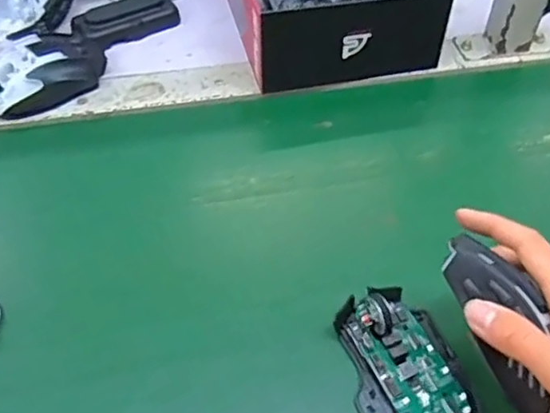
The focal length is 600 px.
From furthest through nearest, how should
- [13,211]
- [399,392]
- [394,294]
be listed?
1. [13,211]
2. [394,294]
3. [399,392]

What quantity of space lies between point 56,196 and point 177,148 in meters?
0.107

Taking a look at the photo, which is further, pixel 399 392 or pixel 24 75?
pixel 24 75

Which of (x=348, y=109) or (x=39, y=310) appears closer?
(x=39, y=310)

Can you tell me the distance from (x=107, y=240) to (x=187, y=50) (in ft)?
0.790

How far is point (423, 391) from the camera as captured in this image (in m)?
0.383

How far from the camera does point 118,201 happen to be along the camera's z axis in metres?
0.488

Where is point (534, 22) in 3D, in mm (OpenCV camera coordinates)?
(258, -182, 577)

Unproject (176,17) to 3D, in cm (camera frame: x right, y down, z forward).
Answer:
(-10.5, -20.3, 64.5)

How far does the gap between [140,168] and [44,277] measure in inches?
4.65

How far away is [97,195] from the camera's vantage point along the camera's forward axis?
488 millimetres

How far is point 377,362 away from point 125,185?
0.246m

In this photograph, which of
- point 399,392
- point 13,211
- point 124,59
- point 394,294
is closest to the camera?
point 399,392

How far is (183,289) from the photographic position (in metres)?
0.454

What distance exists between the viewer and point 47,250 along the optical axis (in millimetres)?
458

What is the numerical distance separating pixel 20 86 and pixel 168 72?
13.4cm

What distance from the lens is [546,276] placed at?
33.0 cm

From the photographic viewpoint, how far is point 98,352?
41.8 cm

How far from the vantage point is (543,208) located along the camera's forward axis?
766 millimetres

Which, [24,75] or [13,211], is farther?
[24,75]

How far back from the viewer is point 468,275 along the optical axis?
336mm

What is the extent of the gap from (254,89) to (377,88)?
0.412 feet

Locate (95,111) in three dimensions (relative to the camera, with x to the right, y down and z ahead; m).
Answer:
(-0.164, -0.087, 0.556)
